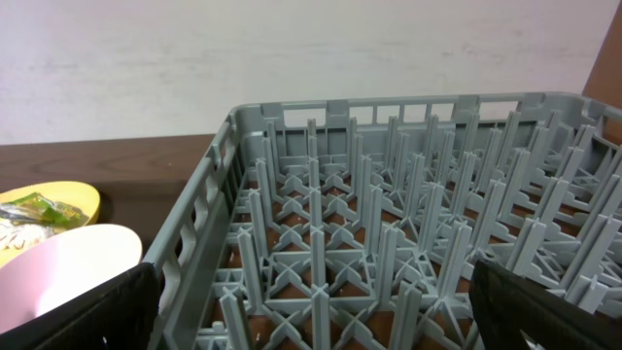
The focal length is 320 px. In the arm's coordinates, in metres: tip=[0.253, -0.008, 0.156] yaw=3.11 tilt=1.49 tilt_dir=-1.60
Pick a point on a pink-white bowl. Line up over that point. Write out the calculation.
Pink-white bowl: at (87, 254)
Where the gripper would land: below the picture
Error right in the picture: about -0.222 m
Error up in the picture: about 0.157 m
Picture right, in the arm's axes = (cos(yaw), sin(yaw)) = (cos(3.11), sin(3.11)) = (-1.000, 0.032)
Picture up, in the arm's axes = (-sin(yaw), cos(yaw)) = (-0.032, -1.000)
Move = error right * picture right + error up * picture up = -0.222 * (-1.000, 0.032) + 0.157 * (-0.032, -1.000) = (0.217, -0.164) m
Target = tip + move = (0.253, -0.008) + (0.217, -0.164) = (0.470, -0.172) m
Length of the move = sqrt(0.217^2 + (-0.164)^2) = 0.272 m
Lined up to begin with (within 0.02 m)? 0.272 >= 0.02, so no
